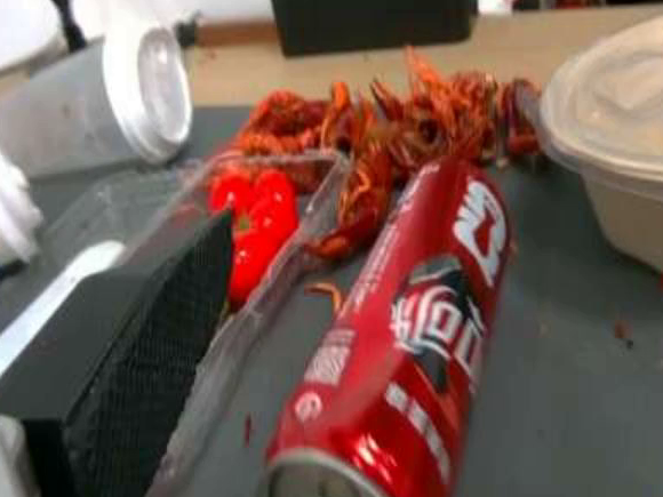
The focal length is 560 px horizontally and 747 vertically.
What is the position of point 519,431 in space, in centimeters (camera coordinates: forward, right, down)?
(20.8, 7.3, 5.3)

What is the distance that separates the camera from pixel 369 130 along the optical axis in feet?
1.214

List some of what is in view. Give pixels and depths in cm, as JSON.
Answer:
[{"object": "can", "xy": [397, 374], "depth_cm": 17.1}]

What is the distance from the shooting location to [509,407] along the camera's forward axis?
8.57 inches

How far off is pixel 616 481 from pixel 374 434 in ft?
0.304

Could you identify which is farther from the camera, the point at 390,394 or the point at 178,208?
the point at 178,208

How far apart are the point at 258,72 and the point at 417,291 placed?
49.1 cm

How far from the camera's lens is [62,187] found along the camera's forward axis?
1.611 feet

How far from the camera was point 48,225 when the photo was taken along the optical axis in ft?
1.448

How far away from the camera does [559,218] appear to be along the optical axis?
0.997 ft

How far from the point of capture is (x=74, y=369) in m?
0.081

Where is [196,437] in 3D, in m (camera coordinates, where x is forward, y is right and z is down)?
(0.243, -0.054, 0.058)

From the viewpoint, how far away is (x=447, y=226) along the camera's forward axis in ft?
0.721

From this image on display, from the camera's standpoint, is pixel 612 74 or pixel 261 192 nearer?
pixel 612 74

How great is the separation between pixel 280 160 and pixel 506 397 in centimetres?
19.5

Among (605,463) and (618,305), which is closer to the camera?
(605,463)

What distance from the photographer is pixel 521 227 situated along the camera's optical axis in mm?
304

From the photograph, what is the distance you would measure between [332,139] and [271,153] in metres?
0.048
